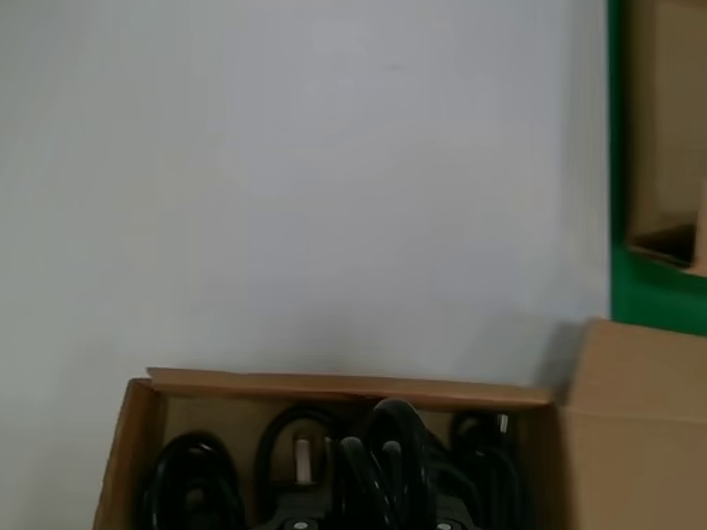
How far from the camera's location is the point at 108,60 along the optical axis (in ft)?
1.005

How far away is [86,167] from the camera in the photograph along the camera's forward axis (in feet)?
0.938

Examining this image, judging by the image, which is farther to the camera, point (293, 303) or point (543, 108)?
point (543, 108)

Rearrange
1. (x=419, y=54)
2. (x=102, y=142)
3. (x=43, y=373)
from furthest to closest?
(x=419, y=54)
(x=102, y=142)
(x=43, y=373)

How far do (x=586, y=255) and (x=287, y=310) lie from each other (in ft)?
0.589

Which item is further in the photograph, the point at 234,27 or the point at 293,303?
the point at 234,27

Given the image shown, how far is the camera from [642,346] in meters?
0.285

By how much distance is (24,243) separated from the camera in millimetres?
268

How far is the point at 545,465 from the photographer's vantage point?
0.813ft

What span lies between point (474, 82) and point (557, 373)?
183 millimetres

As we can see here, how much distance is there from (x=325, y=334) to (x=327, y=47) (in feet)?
0.573

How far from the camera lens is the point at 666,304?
334 millimetres

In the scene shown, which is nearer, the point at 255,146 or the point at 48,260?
the point at 48,260

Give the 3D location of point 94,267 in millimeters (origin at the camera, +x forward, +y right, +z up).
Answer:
(271, -129, -1)

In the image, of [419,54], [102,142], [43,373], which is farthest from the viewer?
[419,54]

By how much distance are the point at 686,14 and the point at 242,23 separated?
0.317 m

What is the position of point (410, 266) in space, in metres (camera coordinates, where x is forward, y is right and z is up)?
(0.305, 0.031, -0.001)

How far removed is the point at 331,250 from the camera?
298 millimetres

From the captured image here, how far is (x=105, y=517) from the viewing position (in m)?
0.202

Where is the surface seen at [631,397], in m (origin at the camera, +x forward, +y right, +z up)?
(0.267, 0.134, -0.064)

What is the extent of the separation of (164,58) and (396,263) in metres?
0.175

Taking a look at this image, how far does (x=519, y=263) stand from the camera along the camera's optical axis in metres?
0.319

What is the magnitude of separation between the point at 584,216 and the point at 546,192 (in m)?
0.027
